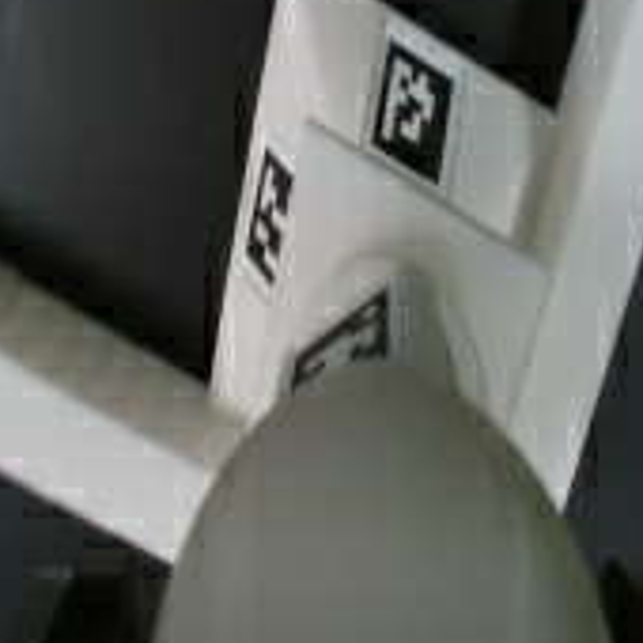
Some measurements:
From the camera, how far is point <364, 588>? Answer: 6.6 centimetres.
Quick one: depth of point <270, 584>? Answer: 6.8 centimetres.
From the camera, how far is point <88, 338>? Answer: 19.5 centimetres.
I'd like the distance from the camera to point <629, 247>. Answer: 15.8 centimetres.
